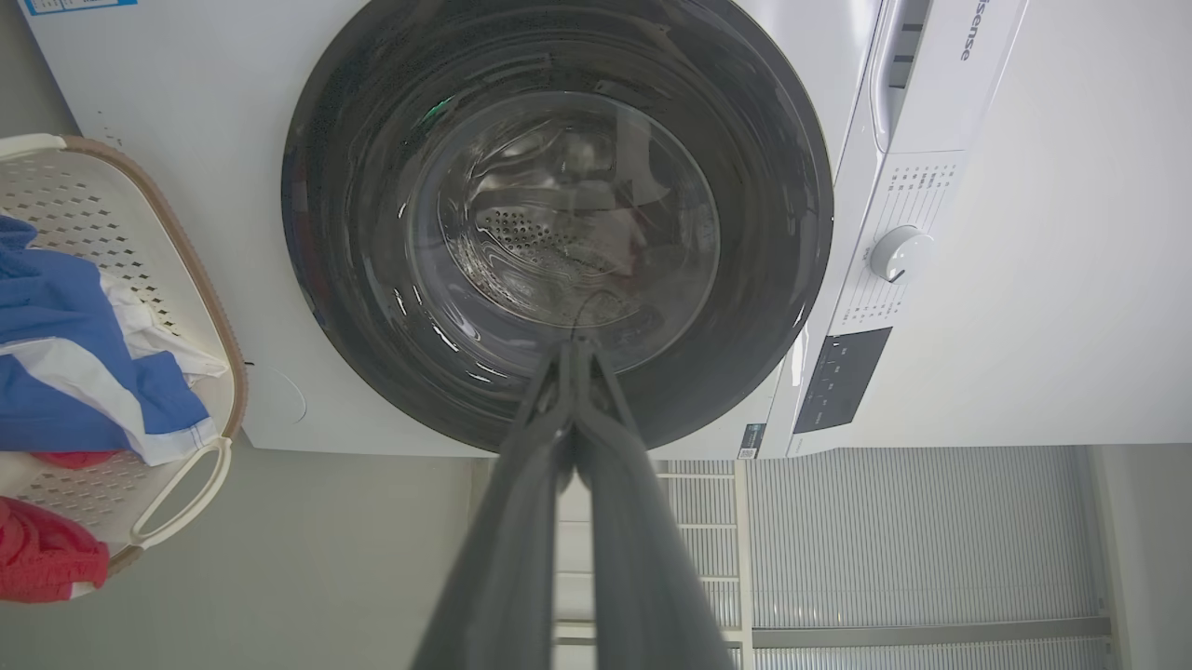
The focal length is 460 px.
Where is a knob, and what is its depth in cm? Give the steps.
Location: (900, 254)
Opposite edges: (883, 278), (915, 227)
Size in pixels = √((915 − 883)² + (278 − 227)²) = 60 px
Real size ≈ 5.7 cm
Depth = focal length × real size ÷ size in pixels = 460 × 5.7 ÷ 60 = 43.7 cm
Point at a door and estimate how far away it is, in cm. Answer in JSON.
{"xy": [355, 307], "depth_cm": 44.1}
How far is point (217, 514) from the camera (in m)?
0.599
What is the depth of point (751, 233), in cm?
41.1
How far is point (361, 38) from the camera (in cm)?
32.5
